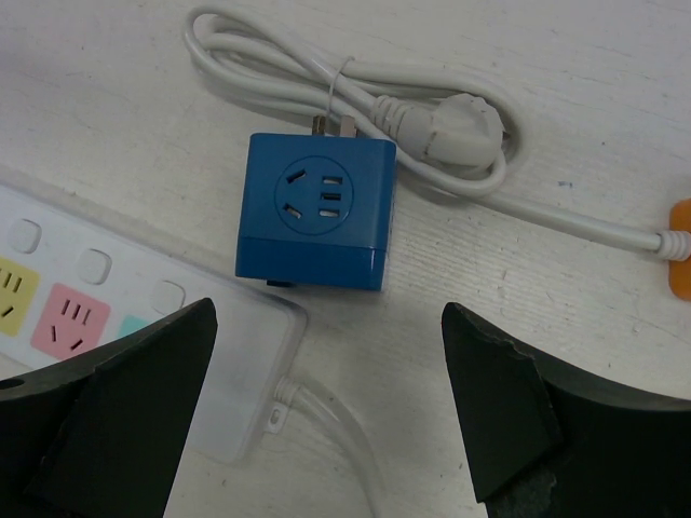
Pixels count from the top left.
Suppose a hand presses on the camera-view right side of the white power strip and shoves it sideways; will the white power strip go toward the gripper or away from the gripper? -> away from the gripper
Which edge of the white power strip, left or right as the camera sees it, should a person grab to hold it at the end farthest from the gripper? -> left
